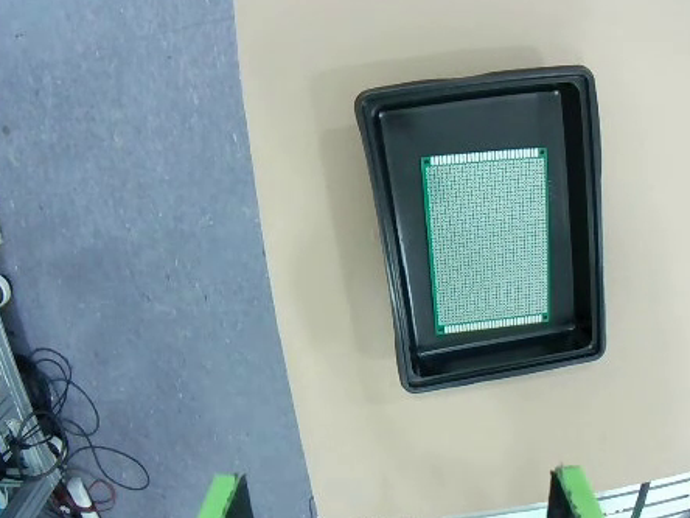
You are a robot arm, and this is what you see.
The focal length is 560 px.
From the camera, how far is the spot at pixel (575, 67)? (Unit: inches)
I'd estimate 11.4in.

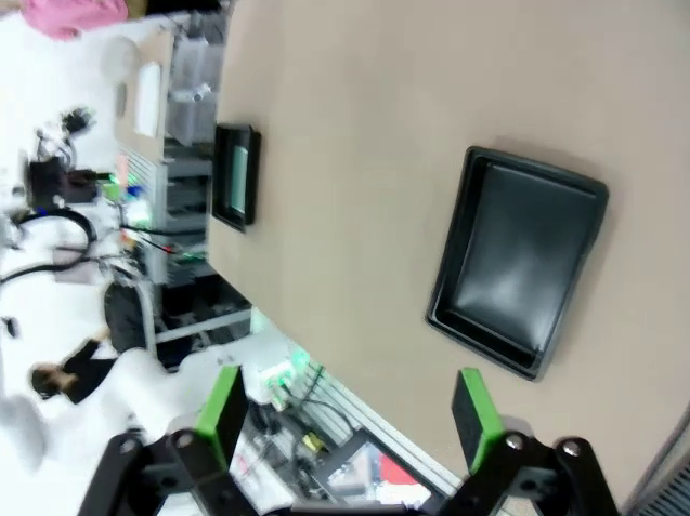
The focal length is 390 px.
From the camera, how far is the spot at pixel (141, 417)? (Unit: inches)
I'd estimate 25.6in.

